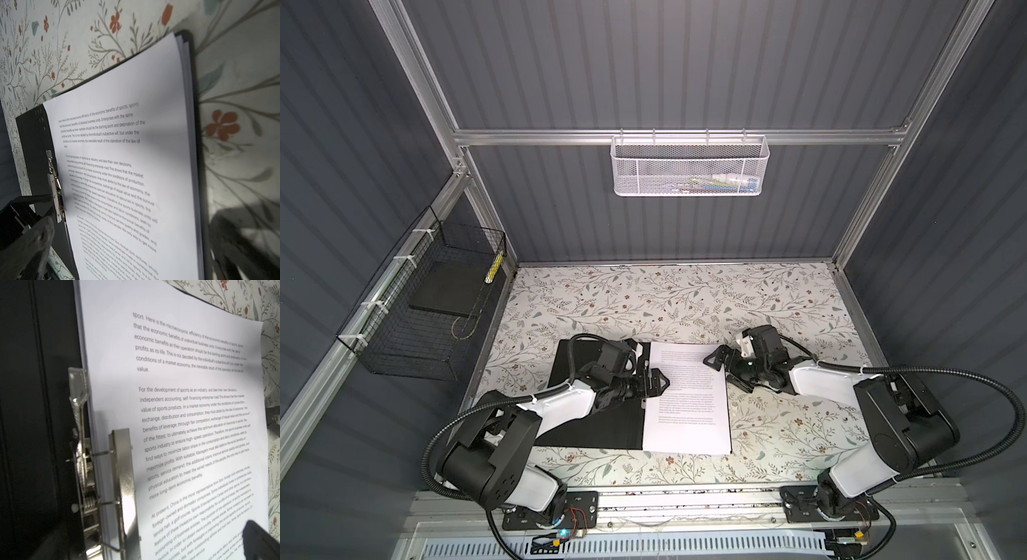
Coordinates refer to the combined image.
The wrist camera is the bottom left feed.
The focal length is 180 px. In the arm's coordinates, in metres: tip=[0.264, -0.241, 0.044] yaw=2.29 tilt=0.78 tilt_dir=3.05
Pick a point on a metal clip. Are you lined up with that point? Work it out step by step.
Metal clip: at (122, 490)
Spot straight below the gripper: (140, 522)
Error right in the image ≈ -0.011 m
Error up in the image ≈ 0.019 m
Image right, in the arm's axes = (cos(yaw), sin(yaw)) = (cos(2.29), sin(2.29)) = (-0.659, 0.752)
Image up, in the arm's axes = (-sin(yaw), cos(yaw)) = (-0.752, -0.659)
Move = error right * image right + error up * image up = -0.011 * (-0.659, 0.752) + 0.019 * (-0.752, -0.659) = (-0.007, -0.021) m
Goal = tip + move = (0.264, -0.241) + (-0.007, -0.021) = (0.257, -0.262) m
Length of the move = sqrt((-0.007)^2 + (-0.021)^2) = 0.022 m
Lined up (within 0.02 m)? 0.022 >= 0.02, so no
